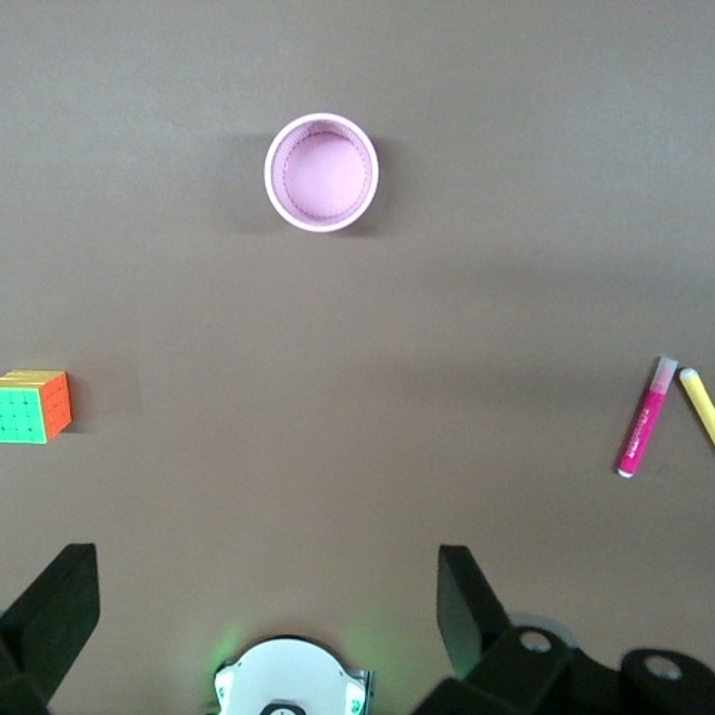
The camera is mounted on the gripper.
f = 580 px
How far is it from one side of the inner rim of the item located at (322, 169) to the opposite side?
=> 8.1 cm
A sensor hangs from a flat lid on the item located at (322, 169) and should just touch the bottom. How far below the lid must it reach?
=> 9.1 cm
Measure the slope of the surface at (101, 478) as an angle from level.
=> 0°
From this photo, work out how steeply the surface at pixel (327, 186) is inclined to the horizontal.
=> 2°
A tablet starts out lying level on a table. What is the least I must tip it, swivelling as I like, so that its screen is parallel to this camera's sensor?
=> 17°
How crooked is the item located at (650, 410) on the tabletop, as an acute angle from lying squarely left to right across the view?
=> 76°
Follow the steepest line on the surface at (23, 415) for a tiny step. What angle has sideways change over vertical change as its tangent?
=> 89°
